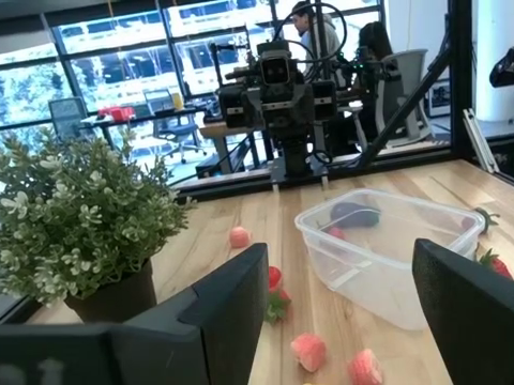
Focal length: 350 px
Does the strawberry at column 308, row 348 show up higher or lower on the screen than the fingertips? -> Lower
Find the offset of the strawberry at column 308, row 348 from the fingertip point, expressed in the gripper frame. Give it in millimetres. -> Left: 8 mm / down: 167 mm / forward: 137 mm
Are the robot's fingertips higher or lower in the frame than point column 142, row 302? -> Higher
